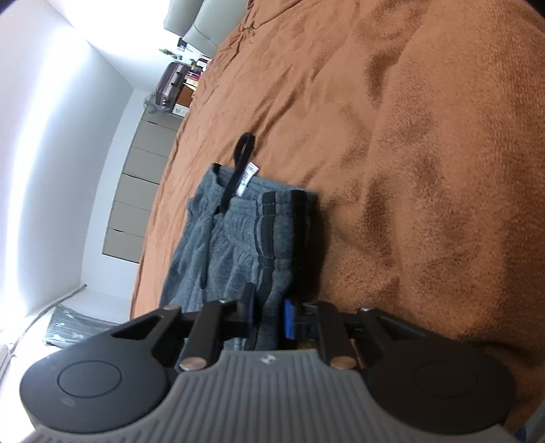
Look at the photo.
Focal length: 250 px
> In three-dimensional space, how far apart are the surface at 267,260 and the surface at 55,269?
362.3 cm
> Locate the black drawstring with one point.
238,163
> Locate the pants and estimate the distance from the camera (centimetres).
238,245, 22.1 cm
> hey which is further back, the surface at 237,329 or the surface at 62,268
The surface at 62,268
